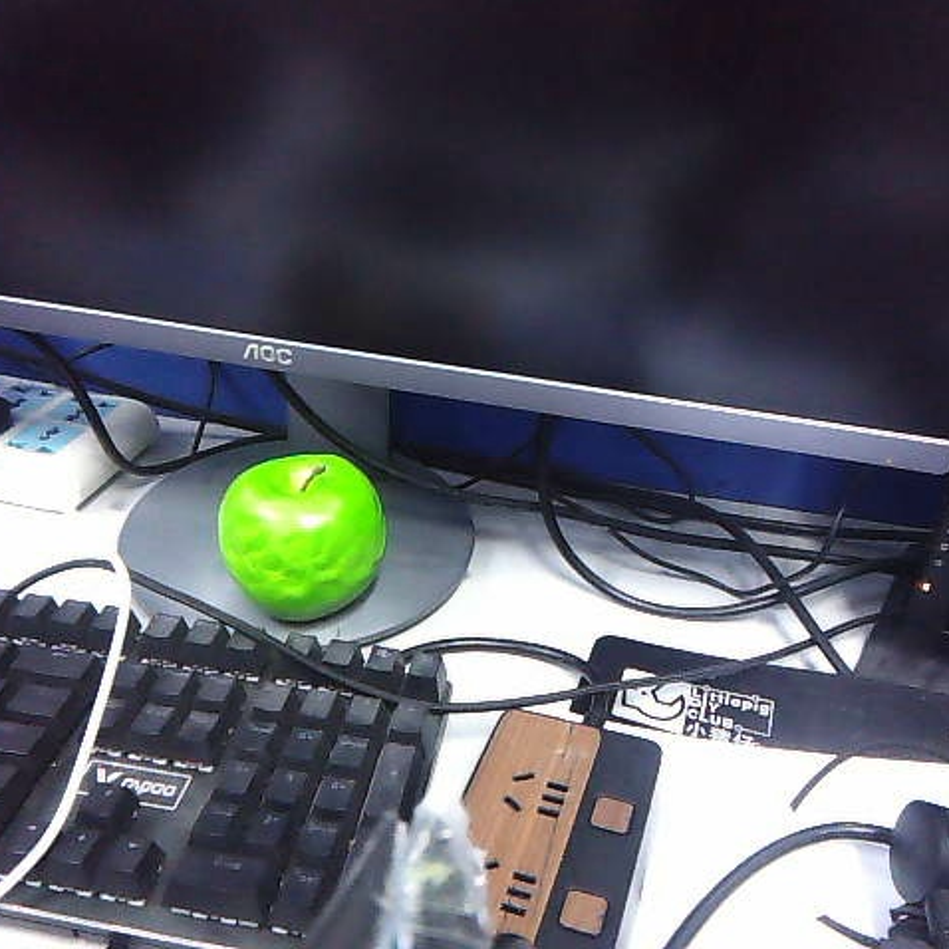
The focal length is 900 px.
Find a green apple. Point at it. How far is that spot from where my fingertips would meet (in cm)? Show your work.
Where the fingertips would meet: pixel (407, 821), depth ≈ 9.6 cm
Green apple: pixel (302, 517), depth ≈ 41.5 cm
Forward = object depth − fingertip depth = 41.5 − 9.6 = 31.9 cm
Right of the fingertips ≈ -7.8 cm
Down from the fingertips ≈ -1.5 cm
Straight-line distance = √(forward² + right² + down²) = √(31.9² + (-7.8)² + (-1.5)²) = 32.9 cm
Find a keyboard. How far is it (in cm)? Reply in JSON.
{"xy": [239, 775], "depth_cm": 34.1}
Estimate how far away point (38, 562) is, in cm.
49.6
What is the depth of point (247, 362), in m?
0.43
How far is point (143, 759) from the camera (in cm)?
35.8
